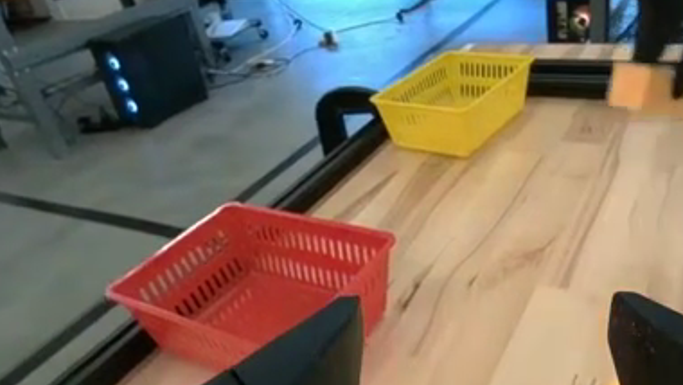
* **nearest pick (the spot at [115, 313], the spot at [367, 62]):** the spot at [115, 313]
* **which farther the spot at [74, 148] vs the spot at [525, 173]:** the spot at [74, 148]
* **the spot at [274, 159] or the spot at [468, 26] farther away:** the spot at [468, 26]
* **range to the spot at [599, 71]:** 65 centimeters
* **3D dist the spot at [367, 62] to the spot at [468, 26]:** 78 centimeters
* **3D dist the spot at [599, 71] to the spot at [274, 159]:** 228 centimeters
